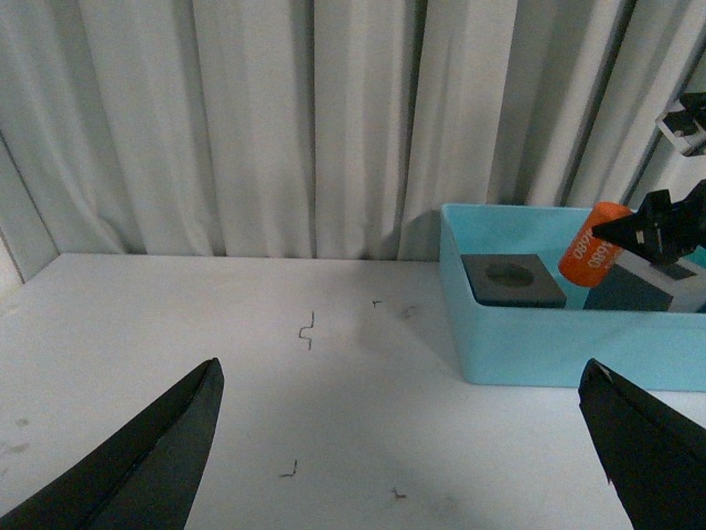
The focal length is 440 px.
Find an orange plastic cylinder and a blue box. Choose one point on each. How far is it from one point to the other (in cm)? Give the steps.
Orange plastic cylinder: at (589, 258), depth ≈ 44.7 cm
Blue box: at (653, 358), depth ≈ 40.9 cm
Offset in the image plane ≈ 10.3 cm
Depth offset = 44.7 − 40.9 = 3.8 cm
Distance = √(offset in the image plane² + depth offset²) = √(10.3² + 3.8²) = 11.0 cm
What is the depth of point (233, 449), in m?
0.380
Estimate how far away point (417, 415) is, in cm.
41.5
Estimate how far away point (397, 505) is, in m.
0.340
